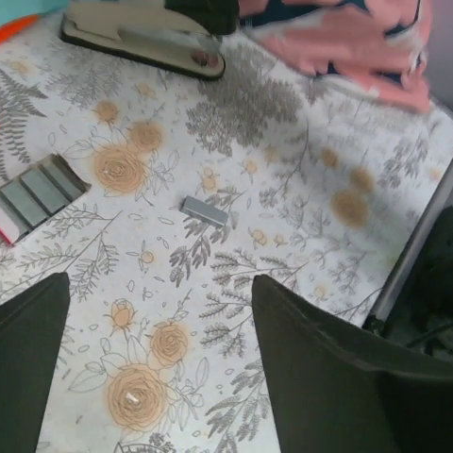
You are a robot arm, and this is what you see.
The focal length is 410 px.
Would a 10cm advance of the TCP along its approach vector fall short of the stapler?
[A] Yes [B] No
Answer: [A] Yes
